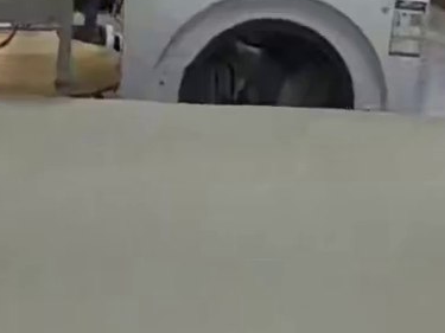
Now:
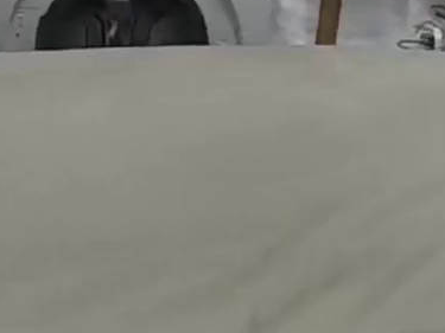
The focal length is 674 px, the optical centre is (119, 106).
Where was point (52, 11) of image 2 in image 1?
[197, 60]
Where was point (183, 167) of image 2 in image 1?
[403, 247]
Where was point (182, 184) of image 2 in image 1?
[409, 266]
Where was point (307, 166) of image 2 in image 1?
out of view
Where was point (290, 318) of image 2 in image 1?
out of view
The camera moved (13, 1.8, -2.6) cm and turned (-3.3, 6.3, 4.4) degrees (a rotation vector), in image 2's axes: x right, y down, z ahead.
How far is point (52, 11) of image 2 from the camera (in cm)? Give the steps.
In image 1: (197, 60)
Lens distortion: small
Corrected for the turn = (197, 60) rotated by (3.3, -6.3, -4.4) degrees = (118, 18)
Disparity in x = 118 − 52 = 66 px
Pixels from centre = 118 − 119 = -1 px
Depth = (focal length × move right − pixels from centre × move ahead) / disparity = (674 × 13 − (-1) × (-2.6)) / 66 = (8762 − 2.6) / 66 = 8759.4 / 66 = 132.7 cm
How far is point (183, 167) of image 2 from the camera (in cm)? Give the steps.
In image 1: (403, 247)
Lens distortion: too large to triangulate
Estimated depth ≈ 58.4 cm
